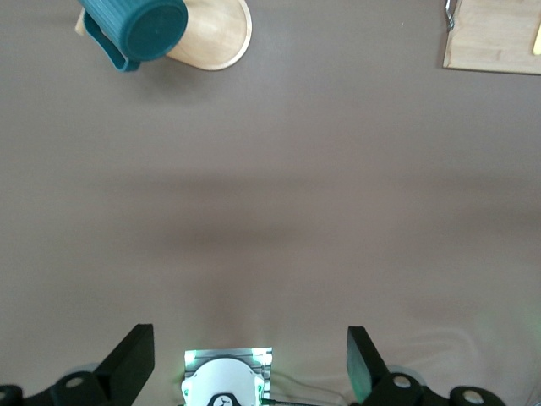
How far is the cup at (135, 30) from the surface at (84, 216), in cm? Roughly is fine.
42 cm

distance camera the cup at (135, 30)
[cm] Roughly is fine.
29 cm

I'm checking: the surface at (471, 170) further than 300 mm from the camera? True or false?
true

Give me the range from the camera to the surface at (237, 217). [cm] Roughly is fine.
64 cm

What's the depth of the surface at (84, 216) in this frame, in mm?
601 mm

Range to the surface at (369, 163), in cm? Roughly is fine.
64 cm

